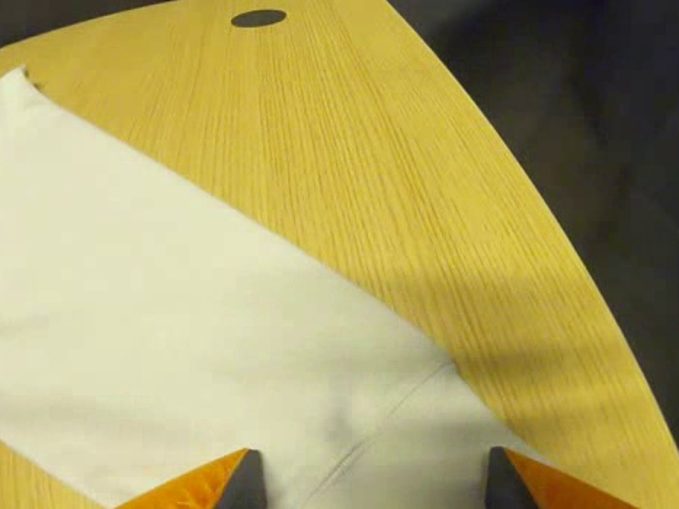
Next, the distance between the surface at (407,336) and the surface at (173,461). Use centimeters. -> About 11.2 centimeters.
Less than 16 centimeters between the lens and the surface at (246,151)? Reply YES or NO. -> NO.
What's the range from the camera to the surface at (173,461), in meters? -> About 0.154 meters.
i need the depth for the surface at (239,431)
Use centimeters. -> About 16.3 centimeters.
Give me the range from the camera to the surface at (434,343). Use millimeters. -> About 188 millimeters.
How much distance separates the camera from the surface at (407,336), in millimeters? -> About 189 millimeters.
